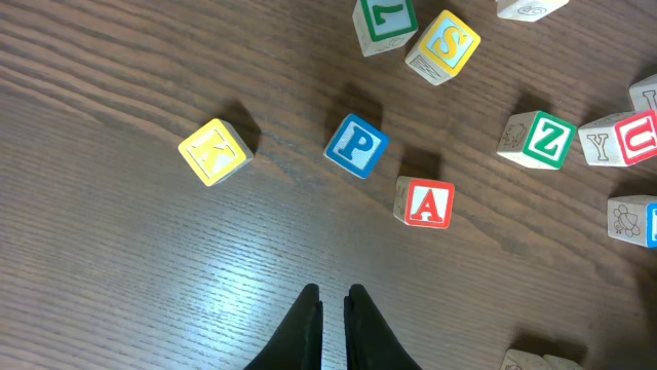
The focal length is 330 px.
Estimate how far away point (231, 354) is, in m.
0.241
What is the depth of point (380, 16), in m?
0.197
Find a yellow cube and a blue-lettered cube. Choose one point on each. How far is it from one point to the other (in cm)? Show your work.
Yellow cube: at (216, 152), depth ≈ 19.7 cm
Blue-lettered cube: at (359, 143), depth ≈ 20.3 cm
Offset in the image plane ≈ 8.6 cm
Depth offset = 20.3 - 19.7 = 0.6 cm
Straight-line distance = √(offset in the image plane² + depth offset²) = √(8.6² + 0.6²) = 8.6 cm
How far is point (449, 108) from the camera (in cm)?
23.6
